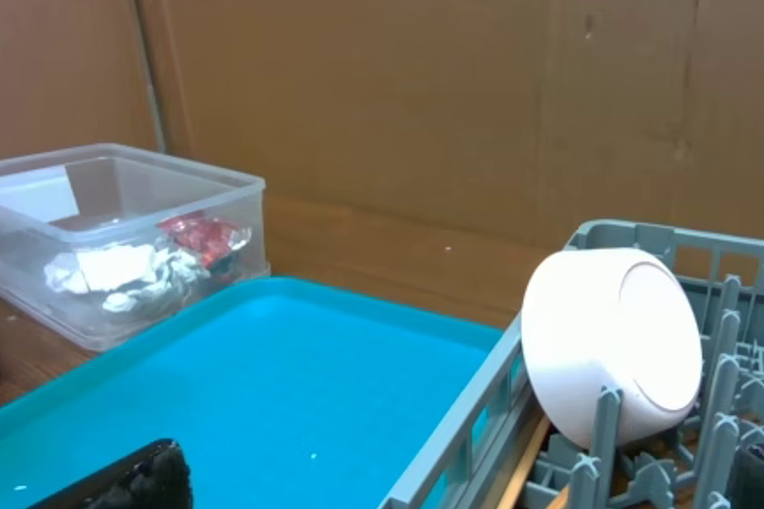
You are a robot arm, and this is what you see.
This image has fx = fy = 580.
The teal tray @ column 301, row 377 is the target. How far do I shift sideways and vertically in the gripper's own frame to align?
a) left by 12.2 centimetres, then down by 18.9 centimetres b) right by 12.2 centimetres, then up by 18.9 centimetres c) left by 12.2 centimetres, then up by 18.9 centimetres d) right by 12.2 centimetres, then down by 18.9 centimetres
a) left by 12.2 centimetres, then down by 18.9 centimetres
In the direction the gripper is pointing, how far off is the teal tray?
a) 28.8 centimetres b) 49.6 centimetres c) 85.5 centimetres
a) 28.8 centimetres
